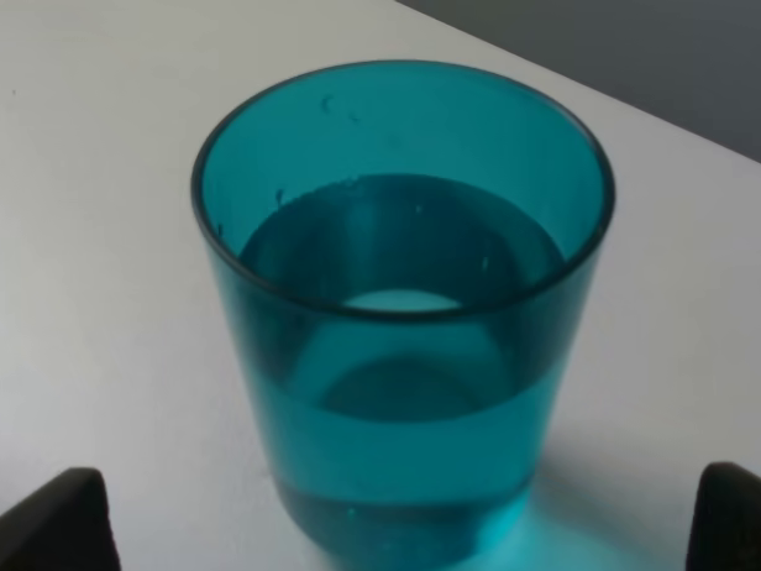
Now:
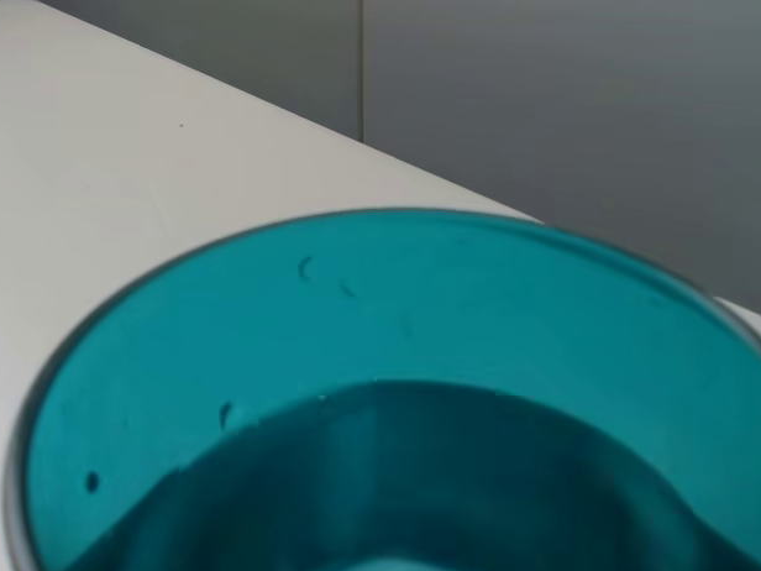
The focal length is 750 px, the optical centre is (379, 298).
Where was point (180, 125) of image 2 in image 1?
out of view
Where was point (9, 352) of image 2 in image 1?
[96, 167]
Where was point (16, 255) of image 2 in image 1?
[86, 91]
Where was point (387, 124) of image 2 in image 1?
out of view
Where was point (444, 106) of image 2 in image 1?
out of view
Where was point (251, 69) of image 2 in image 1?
out of view
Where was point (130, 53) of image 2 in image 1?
out of view
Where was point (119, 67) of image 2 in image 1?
out of view
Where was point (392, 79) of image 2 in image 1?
out of view
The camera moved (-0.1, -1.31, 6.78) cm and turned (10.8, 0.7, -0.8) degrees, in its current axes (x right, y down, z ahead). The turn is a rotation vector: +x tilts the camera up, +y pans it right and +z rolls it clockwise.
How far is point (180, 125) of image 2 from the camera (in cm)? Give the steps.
Match in image 1: out of view, so can't triangulate
Depth by eye ≈ 34.6 cm
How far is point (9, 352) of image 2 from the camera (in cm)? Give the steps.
Match in image 1: (96, 167)
Lens distortion: small
Without the rotation = (96, 167) rotated by (-10.8, -0.7, 0.8) degrees = (91, 305)
Disparity in x = 91 − 9 = 82 px
Pixels from centre = 91 − 379 = -288 px
Depth = (focal length × move right − pixels from centre × move ahead) / disparity = (750 × (-0.1) − (-288) × 6.78) / 82 = (-75 − (-1952.64)) / 82 = 1877.64 / 82 = 22.9 cm
